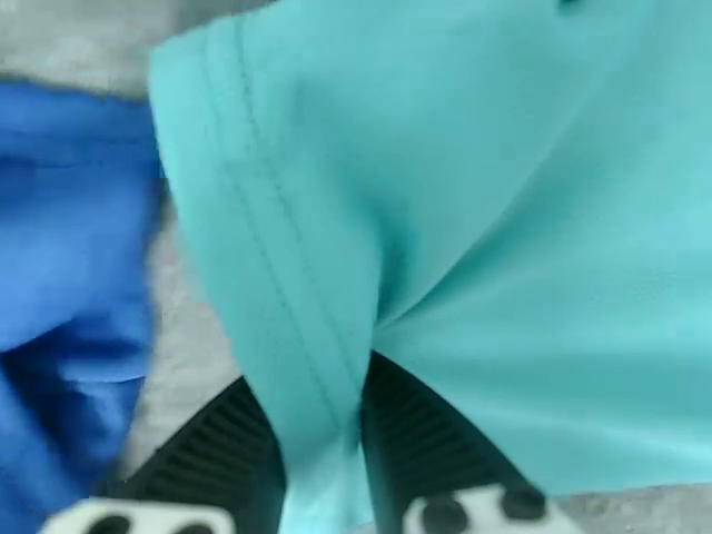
<question>What's the camera's distance to the spot at pixel x=394, y=371?</question>
<answer>about 11.7cm</answer>
<question>Looking at this photo, what's the depth of the spot at pixel x=569, y=187?</question>
<answer>about 11.7cm</answer>
<question>What distance is there between the spot at pixel x=362, y=226 and the spot at pixel x=569, y=187?</question>
<answer>about 4.9cm</answer>
<question>Work out how far the spot at pixel x=365, y=412 is from the camera's viewpoint.</question>
<answer>about 10.8cm</answer>
<question>Depth to the spot at pixel x=66, y=384, please.</question>
<answer>about 12.5cm</answer>
<question>How far is the spot at pixel x=365, y=412 from the spot at pixel x=394, y=371?</question>
<answer>about 1.4cm</answer>
<question>Could you estimate how far the spot at pixel x=693, y=208 is from the camera?</question>
<answer>about 12.1cm</answer>
<question>Find the distance between the spot at pixel x=693, y=208 and the spot at pixel x=601, y=249.</question>
<answer>about 2.3cm</answer>
